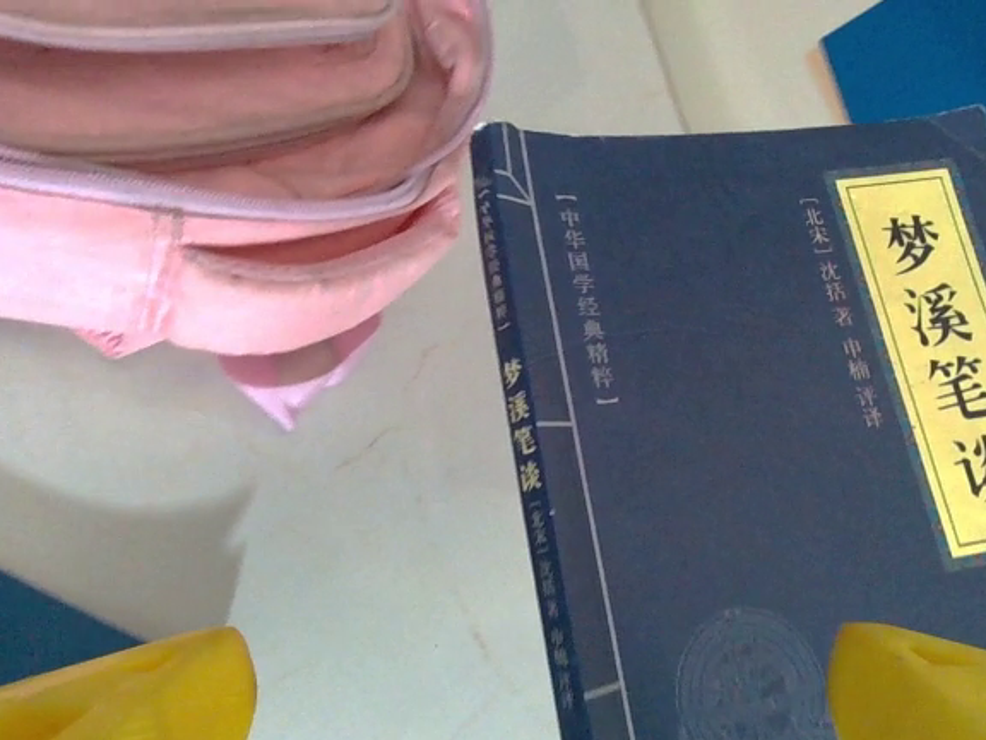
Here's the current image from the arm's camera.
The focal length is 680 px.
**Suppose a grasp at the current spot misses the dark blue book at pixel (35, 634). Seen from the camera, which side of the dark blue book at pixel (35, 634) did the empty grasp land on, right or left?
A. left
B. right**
B.

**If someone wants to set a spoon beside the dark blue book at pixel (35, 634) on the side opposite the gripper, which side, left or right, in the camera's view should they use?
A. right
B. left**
B.

